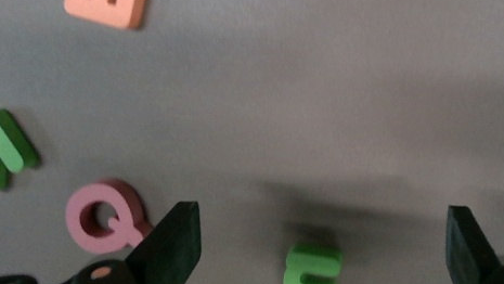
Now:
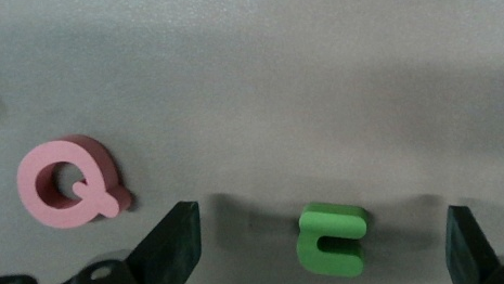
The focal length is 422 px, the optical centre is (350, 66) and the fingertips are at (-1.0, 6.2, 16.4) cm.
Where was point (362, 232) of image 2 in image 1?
[337, 270]
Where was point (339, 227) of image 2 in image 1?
[318, 266]
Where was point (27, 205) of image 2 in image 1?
[73, 235]
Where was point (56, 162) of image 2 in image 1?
[96, 200]
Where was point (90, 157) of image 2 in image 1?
[122, 197]
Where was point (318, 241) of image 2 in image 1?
[300, 277]
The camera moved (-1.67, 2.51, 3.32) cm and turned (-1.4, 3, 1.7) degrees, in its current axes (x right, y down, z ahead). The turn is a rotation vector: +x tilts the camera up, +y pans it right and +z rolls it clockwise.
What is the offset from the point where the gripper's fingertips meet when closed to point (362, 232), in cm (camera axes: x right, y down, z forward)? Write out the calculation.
Match in image 1: (337, 270)
Lens distortion: small
With the camera's turn undone = (337, 270) rotated by (1.4, -3, -1.7) degrees = (321, 259)
Disparity in x = 321 - 362 = -41 px
Pixels from centre = 321 - 350 = -29 px
Depth = (focal length × move right - pixels from centre × move ahead) / disparity = (422 × (-1.67) - (-29) × 3.32) / (-41) = (-704.74 - (-96.28)) / (-41) = -608.46 / (-41) = 14.8 cm
Right of the camera = (x - centre x) × depth / focal length = (362 - 350) × 14.8 / 422 = 0.4 cm
Down from the camera = (y - centre y) × depth / focal length = (232 - 66) × 14.8 / 422 = 5.8 cm
Offset = (right, down, depth) - fingertips = (0.4, 5.8, 14.8) - (-1.0, 6.2, 16.4) = (1.4, -0.4, -1.6) cm
Between the fingers? yes
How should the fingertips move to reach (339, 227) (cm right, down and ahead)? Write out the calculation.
Match in image 1: (318, 266)
Lens distortion: small
With the camera's turn undone = (318, 266) rotated by (1.4, -3, -1.7) degrees = (302, 256)
Disparity in x = 302 - 339 = -37 px
Pixels from centre = 302 - 350 = -48 px
Depth = (focal length × move right - pixels from centre × move ahead) / disparity = (422 × (-1.67) - (-48) × 3.32) / (-37) = (-704.74 - (-159.36)) / (-37) = -545.38 / (-37) = 14.7 cm
Right of the camera = (x - centre x) × depth / focal length = (339 - 350) × 14.7 / 422 = -0.4 cm
Down from the camera = (y - centre y) × depth / focal length = (227 - 66) × 14.7 / 422 = 5.6 cm
Offset = (right, down, depth) - fingertips = (-0.4, 5.6, 14.7) - (-1.0, 6.2, 16.4) = (0.6, -0.6, -1.7) cm
Between the fingers? yes
